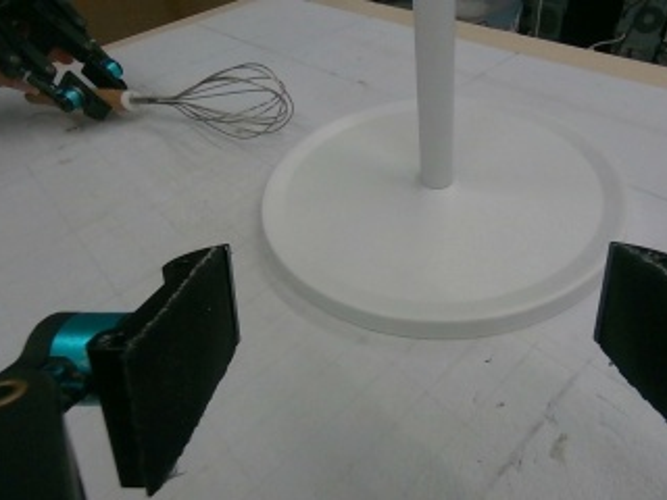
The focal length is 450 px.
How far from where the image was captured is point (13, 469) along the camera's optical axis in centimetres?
4.8

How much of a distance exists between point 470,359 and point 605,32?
1.781 meters

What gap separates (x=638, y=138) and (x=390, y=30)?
0.295 meters

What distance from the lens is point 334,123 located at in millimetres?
329

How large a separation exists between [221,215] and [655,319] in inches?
9.79

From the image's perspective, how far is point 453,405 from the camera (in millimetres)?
176

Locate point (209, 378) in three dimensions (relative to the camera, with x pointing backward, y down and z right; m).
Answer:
(-0.087, 0.024, -0.023)

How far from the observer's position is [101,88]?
0.407 meters

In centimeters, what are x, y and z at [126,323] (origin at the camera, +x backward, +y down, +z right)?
(-7.1, 1.1, -3.1)

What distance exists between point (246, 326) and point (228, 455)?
0.061 meters

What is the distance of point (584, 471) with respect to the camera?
5.92 inches

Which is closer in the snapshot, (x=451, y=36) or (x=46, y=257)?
(x=451, y=36)

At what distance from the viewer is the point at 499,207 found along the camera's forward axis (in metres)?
0.238

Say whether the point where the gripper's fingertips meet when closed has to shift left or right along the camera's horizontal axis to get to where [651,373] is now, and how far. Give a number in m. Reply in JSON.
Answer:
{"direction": "right", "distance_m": 0.042}

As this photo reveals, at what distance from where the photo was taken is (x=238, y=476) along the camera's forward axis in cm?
17.1

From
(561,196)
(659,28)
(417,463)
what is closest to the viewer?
(417,463)

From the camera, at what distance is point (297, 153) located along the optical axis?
306mm

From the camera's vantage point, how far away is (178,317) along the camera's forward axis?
7.7cm

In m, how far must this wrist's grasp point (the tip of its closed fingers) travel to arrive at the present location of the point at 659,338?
0.055

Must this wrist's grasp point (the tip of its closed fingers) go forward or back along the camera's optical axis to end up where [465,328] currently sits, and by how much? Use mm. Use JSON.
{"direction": "forward", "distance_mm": 80}

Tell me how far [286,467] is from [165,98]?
344mm

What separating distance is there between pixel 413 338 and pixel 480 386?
0.116ft

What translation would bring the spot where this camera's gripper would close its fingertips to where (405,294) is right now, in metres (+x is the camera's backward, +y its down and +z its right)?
(-0.094, 0.014, 0.015)

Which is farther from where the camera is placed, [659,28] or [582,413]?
[659,28]

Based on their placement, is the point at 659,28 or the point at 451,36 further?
the point at 659,28

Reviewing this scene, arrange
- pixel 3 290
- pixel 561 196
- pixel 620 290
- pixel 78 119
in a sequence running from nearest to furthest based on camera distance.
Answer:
pixel 620 290
pixel 561 196
pixel 3 290
pixel 78 119

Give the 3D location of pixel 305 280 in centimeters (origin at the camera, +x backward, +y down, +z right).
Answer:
(-22.1, 1.5, -1.3)
